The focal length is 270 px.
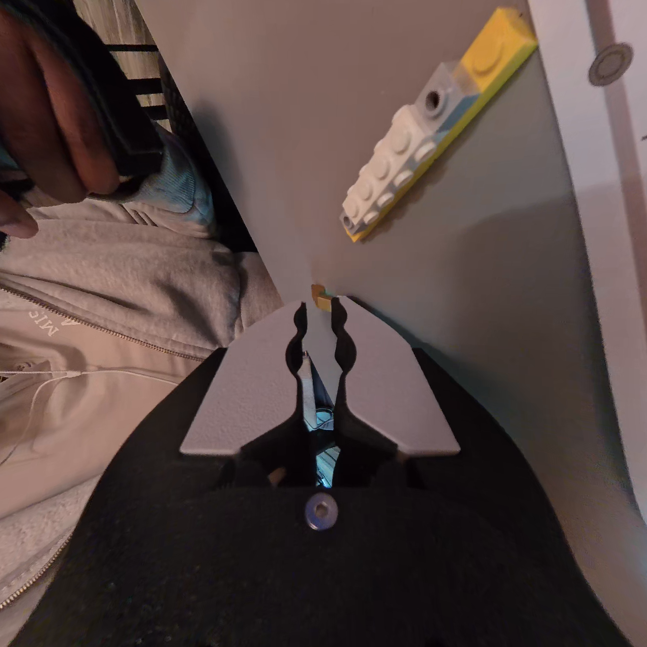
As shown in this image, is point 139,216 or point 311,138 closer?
point 311,138

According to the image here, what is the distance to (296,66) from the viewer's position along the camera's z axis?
9.6cm

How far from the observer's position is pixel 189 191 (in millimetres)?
230

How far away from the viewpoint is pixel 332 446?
41.6 centimetres

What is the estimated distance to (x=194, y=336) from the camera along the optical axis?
25.9 cm

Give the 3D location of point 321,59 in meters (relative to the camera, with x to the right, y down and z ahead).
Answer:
(-0.001, -0.084, 0.086)

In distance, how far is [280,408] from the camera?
0.239ft

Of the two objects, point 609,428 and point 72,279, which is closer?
point 609,428

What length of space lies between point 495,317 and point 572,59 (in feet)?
0.182

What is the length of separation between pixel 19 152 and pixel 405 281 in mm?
152

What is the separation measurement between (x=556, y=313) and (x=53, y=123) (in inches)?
7.16

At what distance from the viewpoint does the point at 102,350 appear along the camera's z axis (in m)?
0.255

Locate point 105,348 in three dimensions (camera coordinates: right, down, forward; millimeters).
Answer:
(-205, 23, 256)

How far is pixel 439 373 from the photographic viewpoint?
0.084 meters

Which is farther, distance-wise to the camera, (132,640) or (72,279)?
(72,279)

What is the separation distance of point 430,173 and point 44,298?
0.305 m

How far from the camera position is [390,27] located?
0.220ft

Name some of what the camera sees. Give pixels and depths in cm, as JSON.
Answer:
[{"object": "grey hoodie", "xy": [105, 280], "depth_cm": 24.7}, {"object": "white sheet", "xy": [609, 210], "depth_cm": 5.1}, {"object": "grey table", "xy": [455, 315], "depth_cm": 9.1}]
